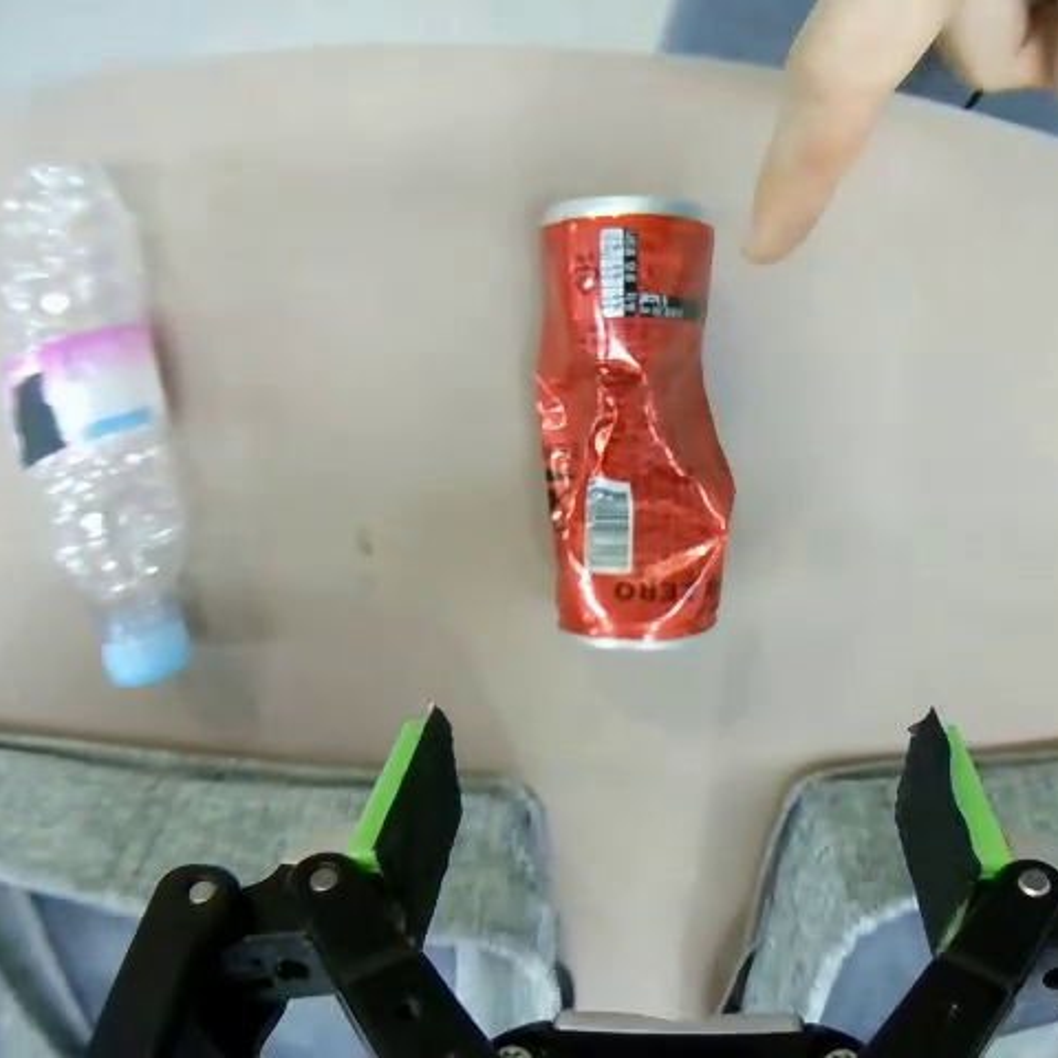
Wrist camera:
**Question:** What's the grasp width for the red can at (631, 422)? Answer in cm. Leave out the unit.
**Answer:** 5.2

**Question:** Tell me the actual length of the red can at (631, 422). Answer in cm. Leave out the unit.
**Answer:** 12.7

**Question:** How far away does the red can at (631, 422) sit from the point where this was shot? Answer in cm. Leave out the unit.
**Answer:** 21.6

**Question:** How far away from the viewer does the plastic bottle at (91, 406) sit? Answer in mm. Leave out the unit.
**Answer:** 193

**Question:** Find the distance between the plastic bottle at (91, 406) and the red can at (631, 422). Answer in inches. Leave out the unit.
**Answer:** 6.3

